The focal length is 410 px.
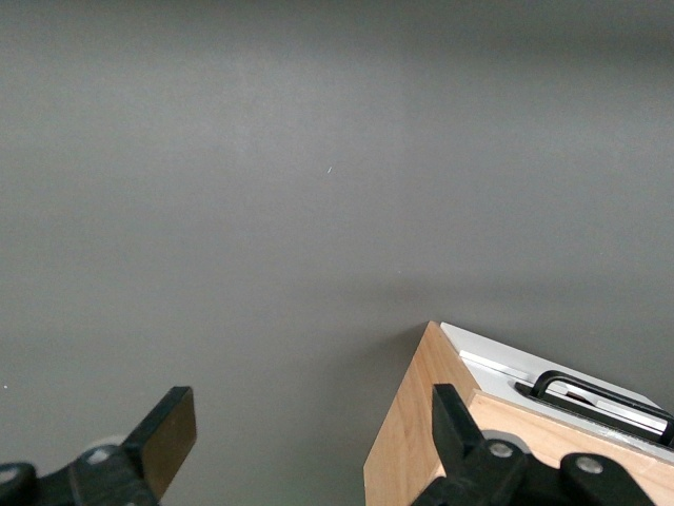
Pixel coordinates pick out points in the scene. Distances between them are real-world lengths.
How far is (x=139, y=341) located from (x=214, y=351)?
110 mm

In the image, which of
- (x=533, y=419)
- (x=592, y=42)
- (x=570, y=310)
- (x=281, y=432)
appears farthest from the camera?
(x=281, y=432)

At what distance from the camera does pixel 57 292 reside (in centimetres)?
58.1

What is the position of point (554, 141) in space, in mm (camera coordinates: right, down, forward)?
(285, -154, 539)

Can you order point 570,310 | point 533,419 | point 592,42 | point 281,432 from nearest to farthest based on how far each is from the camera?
point 533,419, point 592,42, point 570,310, point 281,432

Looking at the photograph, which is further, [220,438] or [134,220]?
[220,438]

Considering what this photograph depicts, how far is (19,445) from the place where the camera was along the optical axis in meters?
0.627

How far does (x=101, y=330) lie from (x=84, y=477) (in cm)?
57.3

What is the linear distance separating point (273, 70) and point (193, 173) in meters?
0.172

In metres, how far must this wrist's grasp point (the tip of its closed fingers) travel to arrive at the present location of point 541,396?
0.358

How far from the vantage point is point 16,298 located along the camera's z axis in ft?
1.914

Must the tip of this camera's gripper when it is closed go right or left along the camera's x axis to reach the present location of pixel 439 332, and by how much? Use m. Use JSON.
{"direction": "right", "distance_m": 0.140}

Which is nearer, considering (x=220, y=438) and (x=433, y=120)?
(x=433, y=120)

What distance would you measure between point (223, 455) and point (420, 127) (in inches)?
22.23

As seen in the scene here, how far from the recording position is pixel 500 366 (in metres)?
0.477

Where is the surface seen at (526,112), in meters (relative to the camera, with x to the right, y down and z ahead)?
(0.244, -0.191, 0.532)

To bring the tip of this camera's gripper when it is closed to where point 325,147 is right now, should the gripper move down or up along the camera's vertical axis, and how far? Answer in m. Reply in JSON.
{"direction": "up", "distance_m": 0.209}

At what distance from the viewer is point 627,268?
0.569 metres

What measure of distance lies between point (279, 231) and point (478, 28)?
36.6 cm

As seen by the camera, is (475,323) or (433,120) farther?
(475,323)

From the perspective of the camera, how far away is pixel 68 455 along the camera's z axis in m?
0.630

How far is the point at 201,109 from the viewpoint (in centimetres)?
53.4

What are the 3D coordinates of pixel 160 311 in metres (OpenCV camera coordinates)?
(-0.258, 0.078, 0.585)

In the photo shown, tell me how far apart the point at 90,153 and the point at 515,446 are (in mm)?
613

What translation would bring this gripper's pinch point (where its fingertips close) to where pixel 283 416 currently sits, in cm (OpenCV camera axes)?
(-7.5, 17.8, 44.9)

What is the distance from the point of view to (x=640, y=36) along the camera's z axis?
1.687 feet

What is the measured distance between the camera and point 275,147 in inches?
21.35
